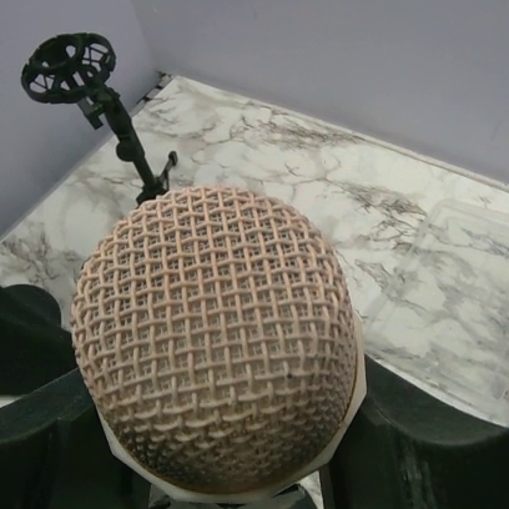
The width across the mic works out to 1.7 in.
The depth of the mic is 2.8 in.
